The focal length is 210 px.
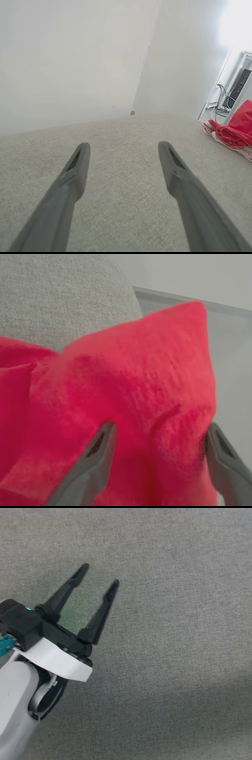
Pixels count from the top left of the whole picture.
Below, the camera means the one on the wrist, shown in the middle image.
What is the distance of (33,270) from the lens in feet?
0.896

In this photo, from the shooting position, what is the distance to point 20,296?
0.822 ft

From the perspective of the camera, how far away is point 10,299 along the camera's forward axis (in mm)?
243

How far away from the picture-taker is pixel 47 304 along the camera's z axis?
0.851 ft

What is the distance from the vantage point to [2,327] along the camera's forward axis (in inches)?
8.94

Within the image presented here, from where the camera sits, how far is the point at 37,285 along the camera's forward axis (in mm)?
265

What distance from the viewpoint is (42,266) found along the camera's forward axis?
0.281 m

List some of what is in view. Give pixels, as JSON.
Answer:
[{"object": "red garment", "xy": [120, 379]}]

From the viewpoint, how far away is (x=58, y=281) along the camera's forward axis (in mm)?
282
